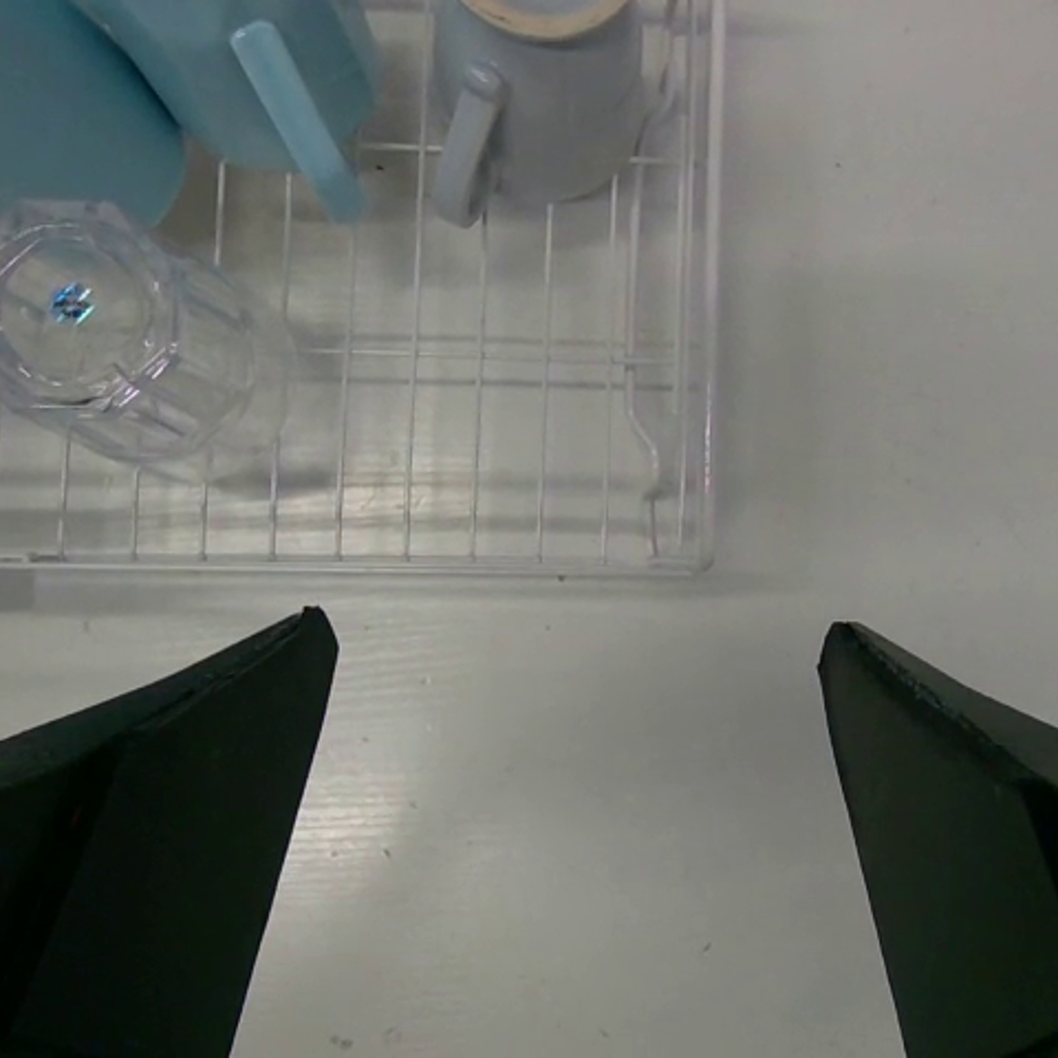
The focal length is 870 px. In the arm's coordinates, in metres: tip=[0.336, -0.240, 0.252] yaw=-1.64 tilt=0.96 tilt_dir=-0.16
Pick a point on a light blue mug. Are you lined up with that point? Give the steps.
Light blue mug: pixel (27, 109)
Going straight down, the gripper lands at: (534, 612)
Error right in the image ≈ -0.160 m
Error up in the image ≈ 0.153 m
Image right, in the arm's axes = (cos(yaw), sin(yaw)) = (cos(-1.64), sin(-1.64)) = (-0.069, -0.998)
Image up, in the arm's axes = (-sin(yaw), cos(yaw)) = (0.998, -0.069)
Move = error right * image right + error up * image up = -0.160 * (-0.069, -0.998) + 0.153 * (0.998, -0.069) = (0.164, 0.149) m
New position = tip + move = (0.336, -0.240) + (0.164, 0.149) = (0.500, -0.091) m
Distance to move = sqrt(0.164^2 + 0.149^2) = 0.222 m
Lined up (within 0.02 m)? 0.222 >= 0.02, so no
